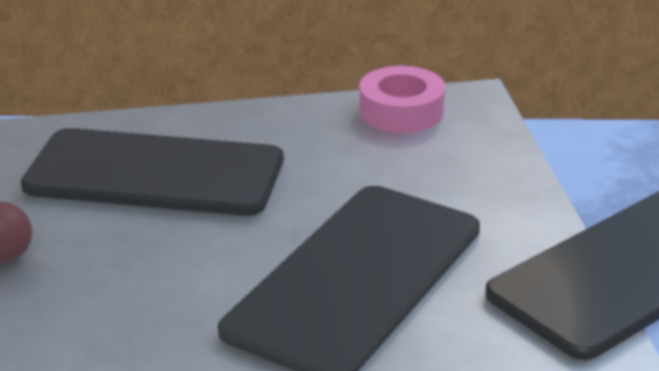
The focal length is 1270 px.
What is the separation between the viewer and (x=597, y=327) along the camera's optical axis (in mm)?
629

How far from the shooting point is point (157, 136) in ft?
2.60

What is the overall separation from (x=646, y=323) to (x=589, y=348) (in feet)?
0.13

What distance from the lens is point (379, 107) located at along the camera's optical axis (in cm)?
80.7

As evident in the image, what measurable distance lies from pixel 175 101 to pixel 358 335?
2.100ft

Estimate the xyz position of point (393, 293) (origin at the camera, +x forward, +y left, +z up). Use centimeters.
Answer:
(65.3, -3.3, -5.6)

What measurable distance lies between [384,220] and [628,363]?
16.4 cm

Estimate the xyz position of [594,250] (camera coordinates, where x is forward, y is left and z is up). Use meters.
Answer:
(0.685, -0.144, -0.035)

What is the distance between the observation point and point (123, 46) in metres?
1.19

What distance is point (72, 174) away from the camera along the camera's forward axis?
2.476ft

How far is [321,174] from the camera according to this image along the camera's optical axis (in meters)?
0.77

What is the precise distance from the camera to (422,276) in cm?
66.6

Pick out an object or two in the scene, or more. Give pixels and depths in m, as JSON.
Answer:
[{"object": "ball", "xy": [0, 231], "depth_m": 0.672}, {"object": "phone", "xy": [350, 284], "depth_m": 0.660}]

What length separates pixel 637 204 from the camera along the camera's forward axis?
0.72 meters

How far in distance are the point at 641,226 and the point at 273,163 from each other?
0.22m
